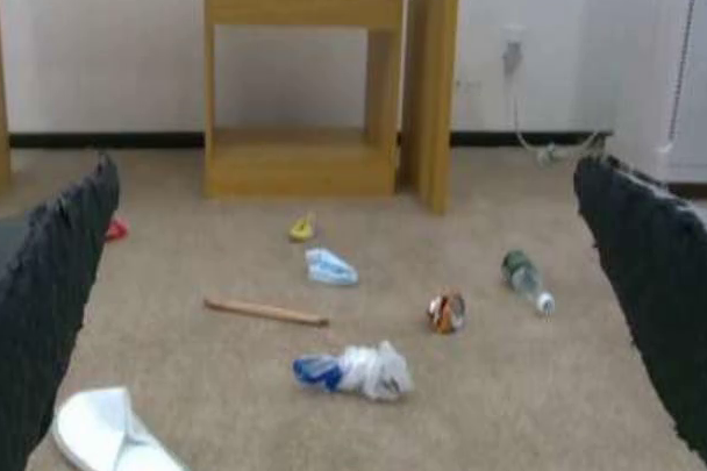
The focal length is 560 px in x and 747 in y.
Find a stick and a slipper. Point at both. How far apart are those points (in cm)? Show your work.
Stick: pixel (228, 306), depth ≈ 114.2 cm
Slipper: pixel (100, 434), depth ≈ 79.3 cm
Gap in the image plane ≈ 15.8 cm
Depth gap = 114.2 - 79.3 = 34.9 cm
Total distance = √(gap in the image plane² + depth gap²) = √(15.8² + 34.9²) = 38.3 cm
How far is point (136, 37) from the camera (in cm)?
204.1
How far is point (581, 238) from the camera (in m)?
1.51
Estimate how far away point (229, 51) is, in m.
2.09
